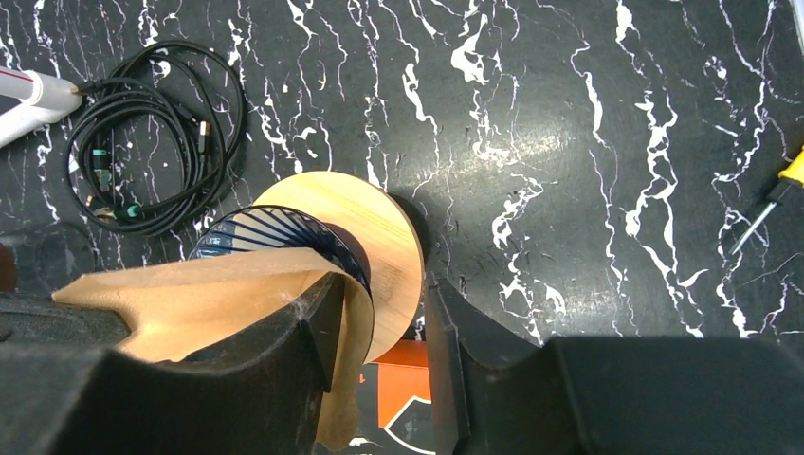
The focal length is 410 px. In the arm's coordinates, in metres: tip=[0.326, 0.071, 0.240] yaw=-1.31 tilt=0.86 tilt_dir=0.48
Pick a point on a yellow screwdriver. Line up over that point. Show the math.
Yellow screwdriver: at (779, 194)
Going straight down, the gripper lands at: (454, 239)
Error right in the image: about 0.243 m
Error up in the image: about 0.035 m
Image right, in the arm's axes = (cos(yaw), sin(yaw)) = (cos(-1.31), sin(-1.31)) = (0.258, -0.966)
Image up, in the arm's axes = (-sin(yaw), cos(yaw)) = (0.966, 0.258)
Move = error right * image right + error up * image up = 0.243 * (0.258, -0.966) + 0.035 * (0.966, 0.258) = (0.097, -0.226) m
Target = tip + move = (0.326, 0.071) + (0.097, -0.226) = (0.423, -0.155) m
Distance to move = sqrt(0.097^2 + (-0.226)^2) = 0.246 m
Lined up before the move (within 0.02 m)? 0.246 >= 0.02, so no
